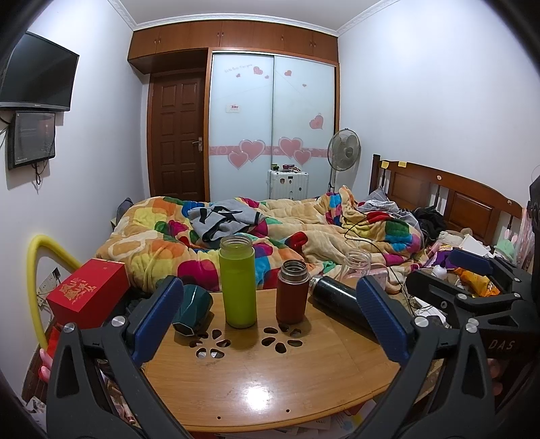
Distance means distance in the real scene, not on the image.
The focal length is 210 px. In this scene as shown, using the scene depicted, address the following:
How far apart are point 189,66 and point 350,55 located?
81.10 inches

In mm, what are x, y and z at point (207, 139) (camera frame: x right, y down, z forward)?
(-678, -847, 2052)

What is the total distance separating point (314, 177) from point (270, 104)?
3.310 feet

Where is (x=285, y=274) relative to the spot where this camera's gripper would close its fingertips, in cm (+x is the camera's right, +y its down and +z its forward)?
(2.7, 6.3, 22.1)

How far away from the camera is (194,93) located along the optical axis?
2331 mm

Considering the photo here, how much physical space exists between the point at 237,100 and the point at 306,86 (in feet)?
2.706

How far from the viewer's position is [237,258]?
0.318 meters

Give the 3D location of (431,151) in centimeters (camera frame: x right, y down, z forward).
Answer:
(112.5, -46.4, 106.6)

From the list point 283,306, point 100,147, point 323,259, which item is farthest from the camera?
point 100,147

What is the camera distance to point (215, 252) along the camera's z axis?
70.1 cm

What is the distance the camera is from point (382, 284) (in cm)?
64.3

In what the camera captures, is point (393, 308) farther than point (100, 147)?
No

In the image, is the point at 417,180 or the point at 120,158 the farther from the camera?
the point at 120,158

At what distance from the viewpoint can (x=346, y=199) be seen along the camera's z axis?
1.117m

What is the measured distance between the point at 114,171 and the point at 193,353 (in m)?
2.173

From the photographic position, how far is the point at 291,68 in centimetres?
193.6

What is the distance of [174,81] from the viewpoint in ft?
7.223

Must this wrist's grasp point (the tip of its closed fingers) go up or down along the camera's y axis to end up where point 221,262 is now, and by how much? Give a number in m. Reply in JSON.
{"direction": "down", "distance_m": 0.038}

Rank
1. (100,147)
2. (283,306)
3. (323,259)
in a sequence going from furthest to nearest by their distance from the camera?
(100,147), (323,259), (283,306)

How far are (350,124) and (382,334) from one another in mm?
2408

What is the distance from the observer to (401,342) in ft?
0.200

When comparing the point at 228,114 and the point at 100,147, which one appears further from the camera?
the point at 228,114

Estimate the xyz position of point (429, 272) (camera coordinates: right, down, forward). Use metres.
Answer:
(0.709, 0.240, 0.701)

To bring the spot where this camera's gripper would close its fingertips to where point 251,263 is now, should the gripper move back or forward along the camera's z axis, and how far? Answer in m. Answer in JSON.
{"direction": "forward", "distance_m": 0.203}

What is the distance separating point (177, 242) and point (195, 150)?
7.461 feet

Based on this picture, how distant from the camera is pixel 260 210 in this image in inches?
50.11

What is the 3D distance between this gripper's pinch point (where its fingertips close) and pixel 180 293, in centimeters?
5.8
